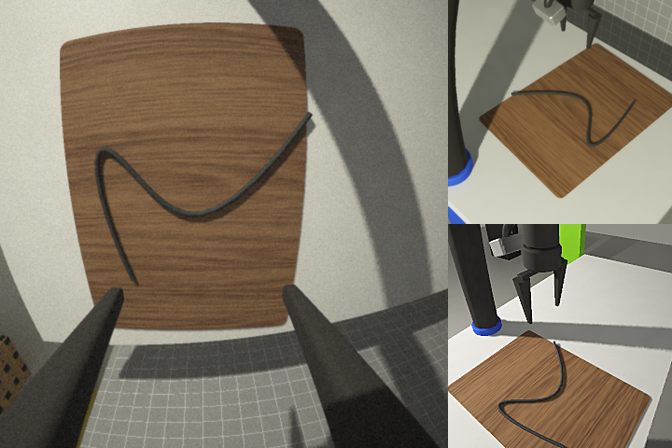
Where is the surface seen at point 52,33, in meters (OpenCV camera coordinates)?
(-0.195, -0.228, 0.215)

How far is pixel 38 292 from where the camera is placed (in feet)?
1.085

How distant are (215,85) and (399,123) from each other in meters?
0.240

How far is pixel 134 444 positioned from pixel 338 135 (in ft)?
2.144

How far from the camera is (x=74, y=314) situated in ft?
1.139

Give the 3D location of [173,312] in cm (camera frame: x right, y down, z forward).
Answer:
(-6.8, 12.1, 35.1)

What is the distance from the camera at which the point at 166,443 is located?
41.5 centimetres

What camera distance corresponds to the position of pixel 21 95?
0.774ft

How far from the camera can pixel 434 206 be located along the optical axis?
333mm

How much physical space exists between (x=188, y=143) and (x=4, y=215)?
0.274 m

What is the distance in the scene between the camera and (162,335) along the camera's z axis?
1.210 ft

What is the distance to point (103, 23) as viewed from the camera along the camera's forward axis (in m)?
0.221

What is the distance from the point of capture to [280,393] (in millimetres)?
528

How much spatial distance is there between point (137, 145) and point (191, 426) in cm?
55.0

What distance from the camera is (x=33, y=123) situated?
25.1 centimetres

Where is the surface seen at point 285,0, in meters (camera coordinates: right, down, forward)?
(0.078, -0.253, 0.228)

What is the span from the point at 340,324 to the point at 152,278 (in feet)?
2.066
